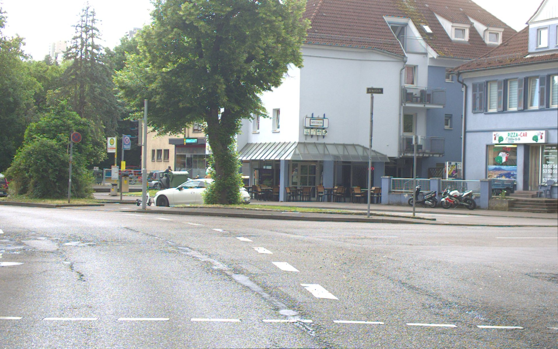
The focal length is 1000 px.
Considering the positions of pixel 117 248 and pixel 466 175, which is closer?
pixel 117 248

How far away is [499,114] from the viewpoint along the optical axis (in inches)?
2051

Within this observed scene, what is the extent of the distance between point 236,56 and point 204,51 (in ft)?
5.12

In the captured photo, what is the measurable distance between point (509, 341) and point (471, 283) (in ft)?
16.2

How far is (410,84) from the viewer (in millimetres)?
57622

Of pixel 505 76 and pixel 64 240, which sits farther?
pixel 505 76

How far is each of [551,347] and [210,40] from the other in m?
27.9

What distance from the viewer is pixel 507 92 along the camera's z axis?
51.5 metres

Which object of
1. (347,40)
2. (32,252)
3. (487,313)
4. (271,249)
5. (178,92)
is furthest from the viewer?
(347,40)

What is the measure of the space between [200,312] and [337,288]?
2931mm

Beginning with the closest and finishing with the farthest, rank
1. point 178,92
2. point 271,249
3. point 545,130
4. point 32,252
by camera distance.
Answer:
point 32,252
point 271,249
point 178,92
point 545,130

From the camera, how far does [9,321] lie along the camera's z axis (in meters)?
9.57

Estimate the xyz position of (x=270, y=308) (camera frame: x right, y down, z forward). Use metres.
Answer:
(-0.07, 1.46, 10.69)

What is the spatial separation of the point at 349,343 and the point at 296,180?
4887cm

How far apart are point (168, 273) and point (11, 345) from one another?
5.91m

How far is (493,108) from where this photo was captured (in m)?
52.5

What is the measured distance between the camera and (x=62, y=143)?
42.2 m

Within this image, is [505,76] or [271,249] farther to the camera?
[505,76]

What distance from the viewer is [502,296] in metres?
12.7

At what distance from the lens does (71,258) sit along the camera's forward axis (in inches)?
637

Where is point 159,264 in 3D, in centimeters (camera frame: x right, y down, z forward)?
(-182, 144, 1551)

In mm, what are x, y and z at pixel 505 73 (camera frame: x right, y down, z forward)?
(11816, -5025, 51551)

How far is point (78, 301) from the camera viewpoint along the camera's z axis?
11022 millimetres
